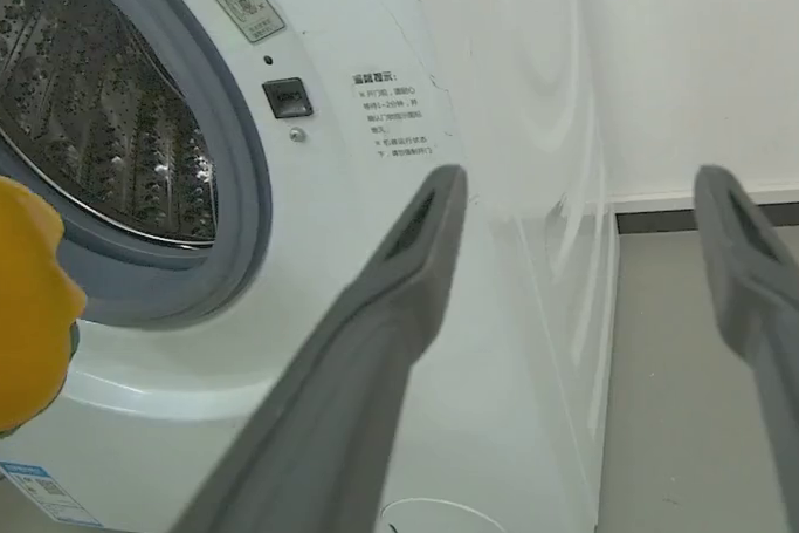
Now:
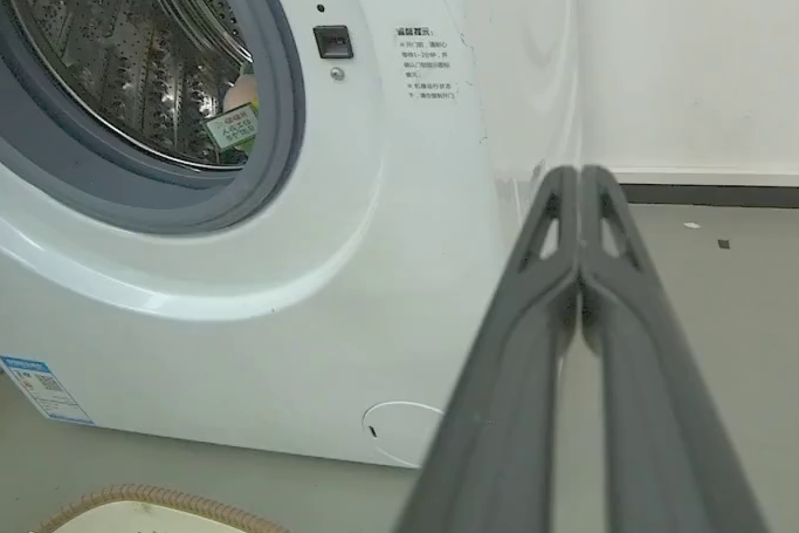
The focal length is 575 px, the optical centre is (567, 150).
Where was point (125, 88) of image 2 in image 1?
[114, 161]
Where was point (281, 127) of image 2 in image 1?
[244, 200]
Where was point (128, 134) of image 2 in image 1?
[106, 214]
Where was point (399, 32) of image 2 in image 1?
[357, 80]
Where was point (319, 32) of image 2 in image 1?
[270, 88]
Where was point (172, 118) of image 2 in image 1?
[166, 188]
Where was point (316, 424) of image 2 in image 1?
hidden
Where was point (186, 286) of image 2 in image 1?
[172, 380]
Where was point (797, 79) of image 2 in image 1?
out of view
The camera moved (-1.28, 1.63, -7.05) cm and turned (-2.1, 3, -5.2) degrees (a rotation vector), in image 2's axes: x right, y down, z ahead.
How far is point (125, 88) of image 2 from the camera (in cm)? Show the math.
Same point in image 1: (114, 161)
Lens distortion: too large to triangulate
Depth by eye ≈ 60.3 cm
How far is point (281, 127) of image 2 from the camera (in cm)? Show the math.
Same point in image 1: (244, 200)
Lens distortion: small
With the camera's turn undone = (244, 200) rotated by (2.1, -3, 5.2) degrees = (201, 148)
Disparity in x = 201 - 281 = -80 px
Pixels from centre = 201 - 567 = -366 px
Depth = (focal length × move right - pixels from centre × move ahead) / disparity = (575 × (-1.28) - (-366) × (-7.05)) / (-80) = (-736 - 2580.3) / (-80) = -3316.3 / (-80) = 41.5 cm
